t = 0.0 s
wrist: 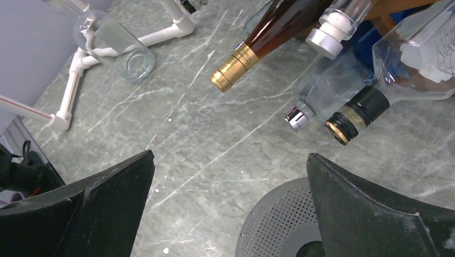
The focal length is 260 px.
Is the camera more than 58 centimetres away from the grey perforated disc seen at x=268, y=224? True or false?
False.

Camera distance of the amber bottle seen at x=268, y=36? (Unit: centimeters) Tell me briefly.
Its depth is about 31.6 centimetres.

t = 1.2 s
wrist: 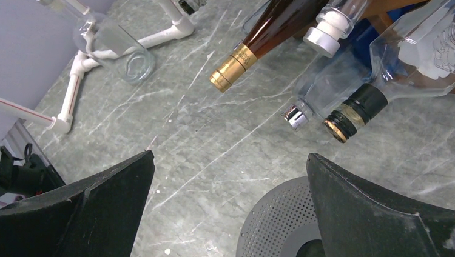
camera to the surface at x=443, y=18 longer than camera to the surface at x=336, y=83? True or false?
False.

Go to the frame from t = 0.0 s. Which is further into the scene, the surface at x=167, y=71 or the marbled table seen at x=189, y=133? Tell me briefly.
The surface at x=167, y=71 is more distant.

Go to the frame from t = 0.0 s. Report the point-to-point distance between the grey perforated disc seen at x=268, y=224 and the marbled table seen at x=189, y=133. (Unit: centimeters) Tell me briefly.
Roughly 25.2 centimetres.

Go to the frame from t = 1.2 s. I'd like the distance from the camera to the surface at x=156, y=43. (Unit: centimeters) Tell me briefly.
It's 64.4 centimetres away.

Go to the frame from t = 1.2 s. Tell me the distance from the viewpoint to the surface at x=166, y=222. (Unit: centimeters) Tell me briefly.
The camera is 46.3 centimetres from the surface at x=166, y=222.

